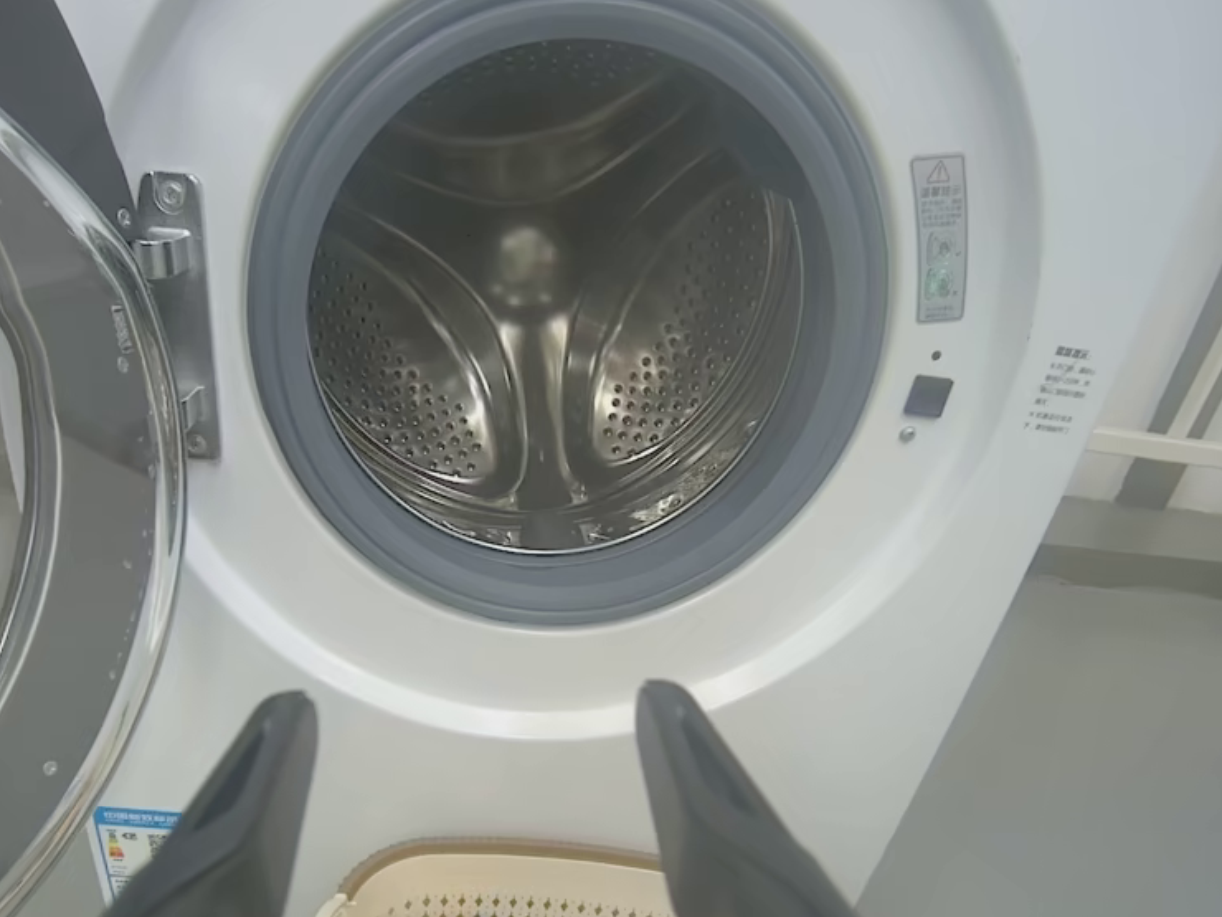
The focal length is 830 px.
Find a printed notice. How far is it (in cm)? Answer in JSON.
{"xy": [1060, 397], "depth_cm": 43.1}
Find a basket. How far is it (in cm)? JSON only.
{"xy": [575, 897], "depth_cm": 56.9}
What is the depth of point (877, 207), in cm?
39.5
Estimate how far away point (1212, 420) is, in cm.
128.9
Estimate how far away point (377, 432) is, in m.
0.457
